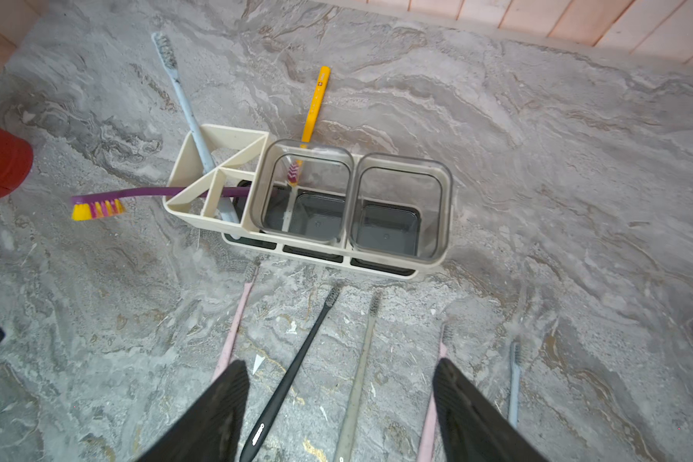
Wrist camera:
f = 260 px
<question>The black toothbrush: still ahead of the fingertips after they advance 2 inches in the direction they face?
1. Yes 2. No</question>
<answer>1. Yes</answer>
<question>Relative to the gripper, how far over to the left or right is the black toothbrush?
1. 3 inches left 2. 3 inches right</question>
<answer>1. 3 inches left</answer>
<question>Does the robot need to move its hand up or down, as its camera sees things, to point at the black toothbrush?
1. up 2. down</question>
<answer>2. down</answer>
